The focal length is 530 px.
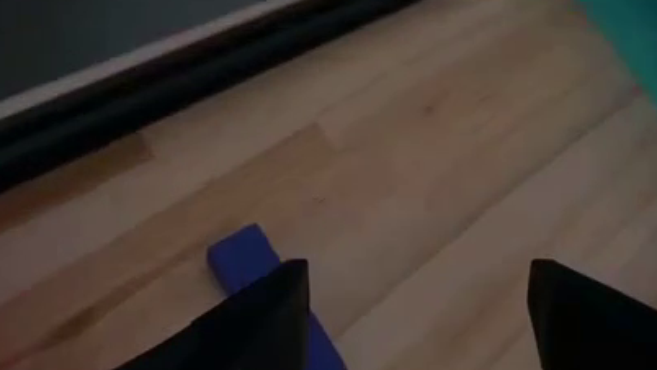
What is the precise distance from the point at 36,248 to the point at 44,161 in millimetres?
37

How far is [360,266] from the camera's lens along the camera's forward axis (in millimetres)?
252

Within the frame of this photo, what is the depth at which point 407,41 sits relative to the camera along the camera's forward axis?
1.064 ft

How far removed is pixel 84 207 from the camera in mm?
238

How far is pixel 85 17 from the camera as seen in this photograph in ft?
4.32

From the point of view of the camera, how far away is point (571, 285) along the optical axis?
0.09m

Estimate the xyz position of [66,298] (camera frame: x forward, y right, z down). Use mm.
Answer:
(220, -104, 46)

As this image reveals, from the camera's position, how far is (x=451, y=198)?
28.0cm

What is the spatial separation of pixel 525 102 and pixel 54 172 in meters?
0.26

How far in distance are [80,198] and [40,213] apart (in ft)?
0.05

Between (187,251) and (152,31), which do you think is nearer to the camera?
(187,251)

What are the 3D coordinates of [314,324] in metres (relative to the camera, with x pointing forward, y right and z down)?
(0.220, -0.005, 0.058)

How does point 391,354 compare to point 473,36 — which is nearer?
point 391,354

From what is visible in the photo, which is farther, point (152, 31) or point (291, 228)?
point (152, 31)

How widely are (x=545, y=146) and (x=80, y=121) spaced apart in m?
0.25

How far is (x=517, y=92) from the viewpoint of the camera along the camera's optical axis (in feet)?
1.07

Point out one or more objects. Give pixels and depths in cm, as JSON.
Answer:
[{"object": "blue block", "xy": [244, 256], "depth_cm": 22.7}]

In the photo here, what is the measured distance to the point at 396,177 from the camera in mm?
279
